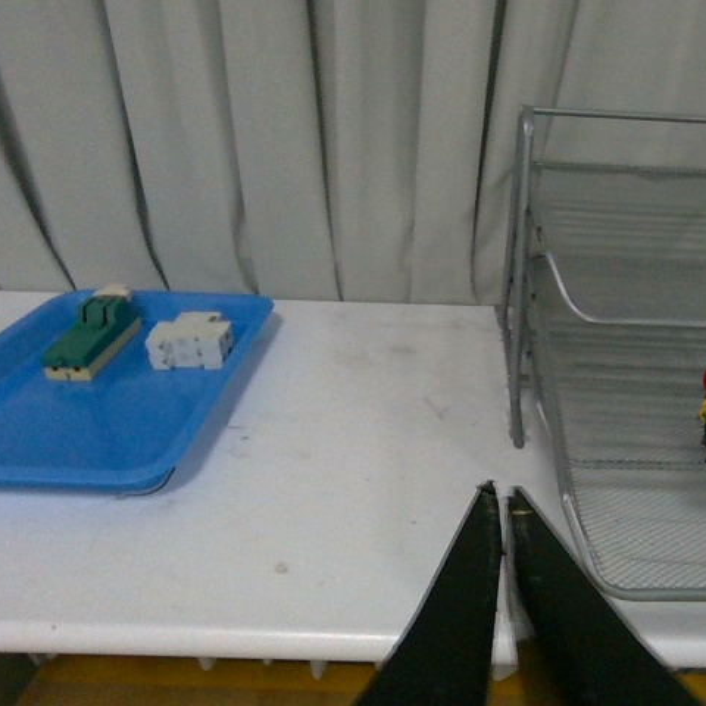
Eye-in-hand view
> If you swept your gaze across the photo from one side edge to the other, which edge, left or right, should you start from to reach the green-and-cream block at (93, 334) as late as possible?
Right.
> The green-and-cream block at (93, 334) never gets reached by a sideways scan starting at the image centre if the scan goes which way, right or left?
Right.
